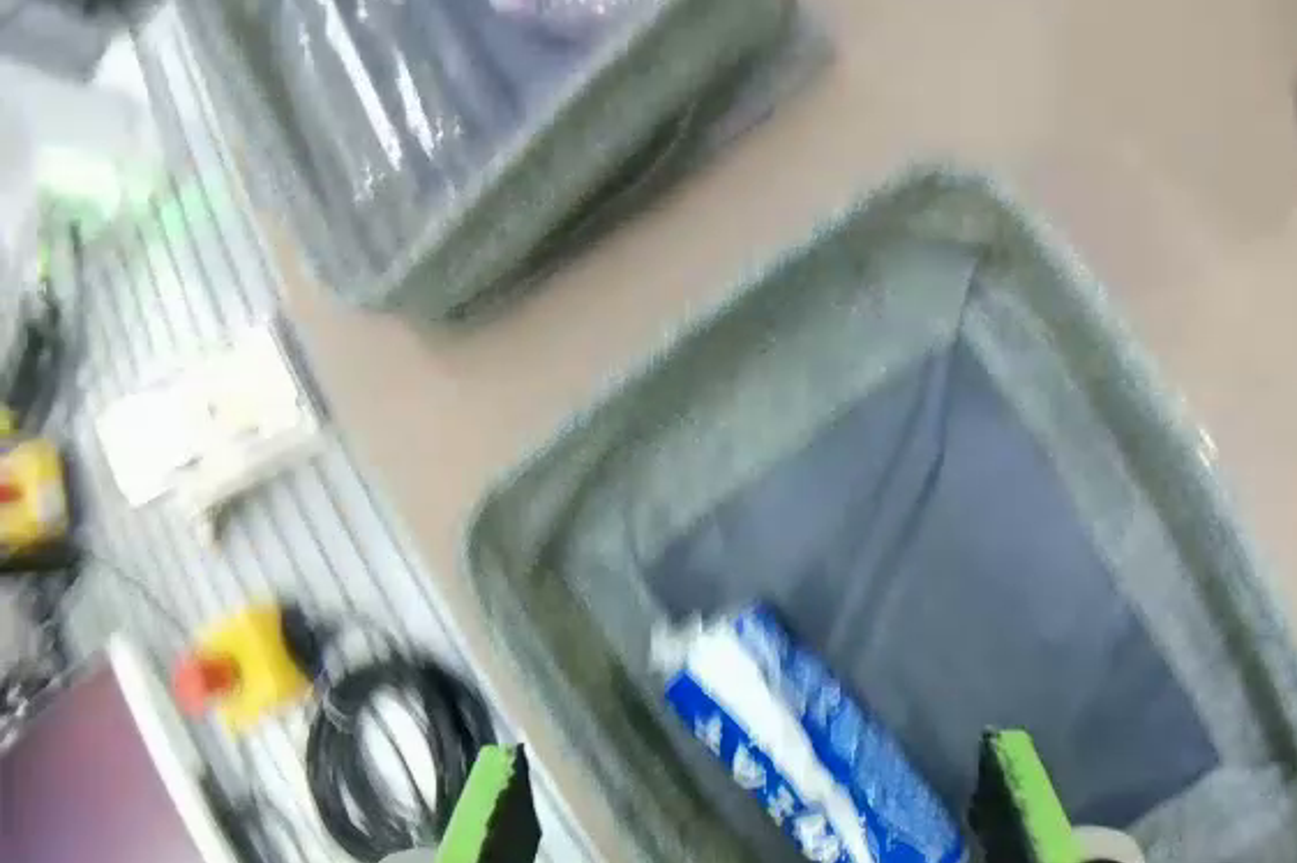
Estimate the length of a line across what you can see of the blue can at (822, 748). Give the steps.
True size ≈ 4.9 cm
Endpoints: (760, 802), (864, 713)
Size in pixels = √((864 − 760)² + (802 − 713)²) = 137 px
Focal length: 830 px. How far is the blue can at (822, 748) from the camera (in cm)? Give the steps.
Distance from the camera = focal length × true size ÷ size in pixels = 830 × 4.9 ÷ 137 = 29.7 cm
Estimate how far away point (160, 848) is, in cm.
52.2
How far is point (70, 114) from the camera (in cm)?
50.5
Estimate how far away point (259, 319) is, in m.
0.561
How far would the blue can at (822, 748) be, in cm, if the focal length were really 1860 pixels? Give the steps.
Distance from the camera = focal length × true size ÷ size in pixels = 1860 × 4.9 ÷ 137 = 66.5 cm
